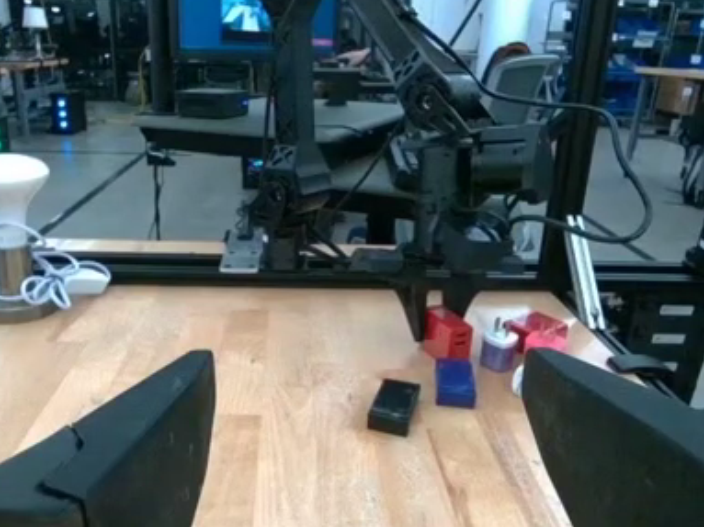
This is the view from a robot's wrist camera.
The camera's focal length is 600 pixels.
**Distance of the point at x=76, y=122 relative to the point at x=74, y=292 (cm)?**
528.0 cm.

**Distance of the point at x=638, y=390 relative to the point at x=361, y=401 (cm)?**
46.7 cm.

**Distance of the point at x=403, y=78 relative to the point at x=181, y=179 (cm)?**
364.3 cm.

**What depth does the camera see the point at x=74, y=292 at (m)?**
0.686 m.

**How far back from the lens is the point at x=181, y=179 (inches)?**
157.2 in.

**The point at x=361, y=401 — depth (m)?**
0.541 m.

